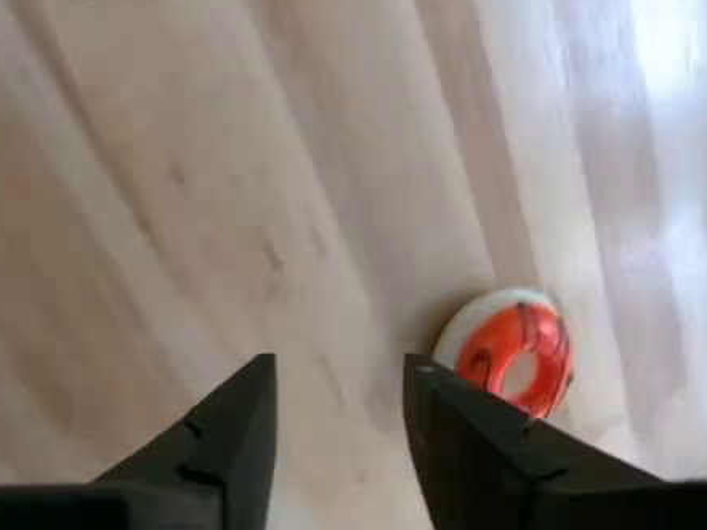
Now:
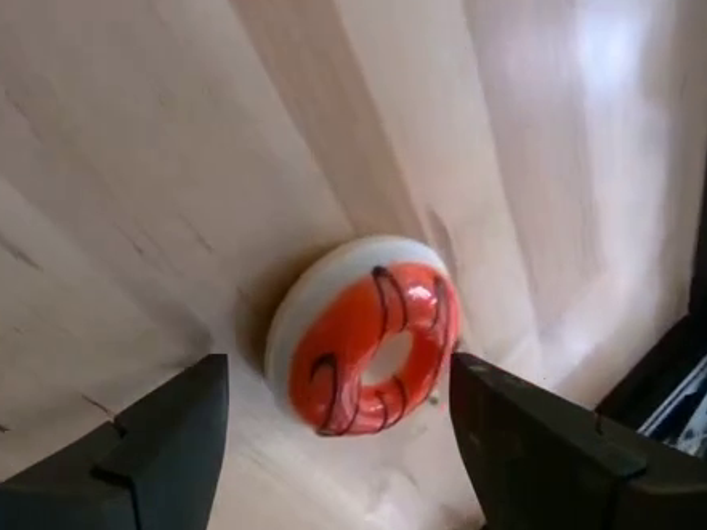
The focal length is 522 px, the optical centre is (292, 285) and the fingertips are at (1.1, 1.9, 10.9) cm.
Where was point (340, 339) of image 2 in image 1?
[495, 343]
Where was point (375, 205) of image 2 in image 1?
[516, 271]
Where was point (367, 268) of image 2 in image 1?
[513, 301]
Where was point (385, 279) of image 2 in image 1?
[525, 310]
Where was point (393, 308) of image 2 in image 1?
[530, 331]
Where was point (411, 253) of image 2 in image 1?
[541, 300]
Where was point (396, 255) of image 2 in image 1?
[532, 298]
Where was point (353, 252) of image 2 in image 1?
[502, 292]
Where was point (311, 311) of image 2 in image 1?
[474, 322]
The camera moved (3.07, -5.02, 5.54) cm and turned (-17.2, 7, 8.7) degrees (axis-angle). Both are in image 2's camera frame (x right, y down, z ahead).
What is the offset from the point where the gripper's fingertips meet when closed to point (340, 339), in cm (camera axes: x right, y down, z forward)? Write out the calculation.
Match in image 1: (495, 343)
Lens distortion: small
Corrected for the turn = (495, 343) rotated by (17.2, -7, -8.7) degrees = (422, 160)
Shift in y = 160 - 339 = -179 px
Pixels from centre = 160 - 285 = -125 px
Depth = (focal length * move down - pixels from centre * move ahead) / shift = (522 * (-5.02) - (-125) * 5.54) / (-179) = (-2620.44 - (-692.5)) / (-179) = -1927.94 / (-179) = 10.8 cm
Right of the camera = (x - centre x) * depth / focal length = (340 - 292) * 10.8 / 522 = 1.0 cm
Down from the camera = (y - centre y) * depth / focal length = (339 - 285) * 10.8 / 522 = 1.1 cm
Offset = (right, down, depth) - fingertips = (1.0, 1.1, 10.8) - (1.1, 1.9, 10.9) = (-0.1, -0.8, -0.1) cm
Between the fingers? yes
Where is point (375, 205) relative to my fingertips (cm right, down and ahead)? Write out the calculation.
Match in image 1: (516, 271)
Lens distortion: small
Corrected for the turn = (516, 271) rotated by (17.2, -7, -8.7) degrees = (438, 82)
Shift in y = 82 - 205 = -123 px
Pixels from centre = 82 - 285 = -203 px
Depth = (focal length * move down - pixels from centre * move ahead) / shift = (522 * (-5.02) - (-203) * 5.54) / (-123) = (-2620.44 - (-1124.62)) / (-123) = -1495.82 / (-123) = 12.2 cm
Right of the camera = (x - centre x) * depth / focal length = (375 - 292) * 12.2 / 522 = 1.9 cm
Down from the camera = (y - centre y) * depth / focal length = (205 - 285) * 12.2 / 522 = -1.9 cm
Offset = (right, down, depth) - fingertips = (1.9, -1.9, 12.2) - (1.1, 1.9, 10.9) = (0.8, -3.8, 1.3) cm
Between the fingers? no
